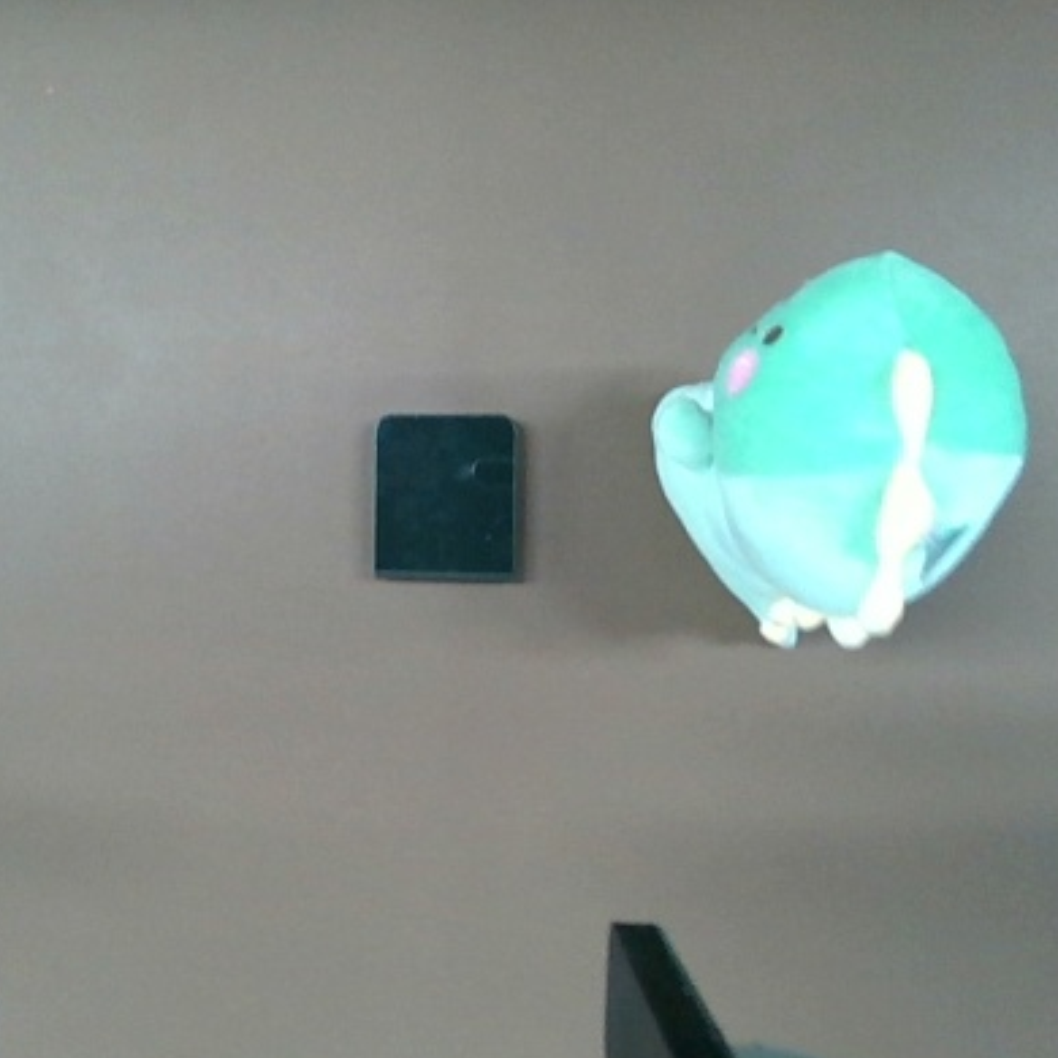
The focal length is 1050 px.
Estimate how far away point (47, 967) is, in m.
0.602
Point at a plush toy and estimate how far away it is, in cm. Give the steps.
Pixel: (845, 459)
Opposite edges: (752, 328), (951, 568)
Span in the image = √((951 - 752)² + (568 - 328)²) = 312 px
Actual span ≈ 10.7 cm
Distance = focal length × actual span / span in the image = 1050 × 10.7 / 312 = 36.0 cm
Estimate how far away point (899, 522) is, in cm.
33.9
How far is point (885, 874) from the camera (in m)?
0.526
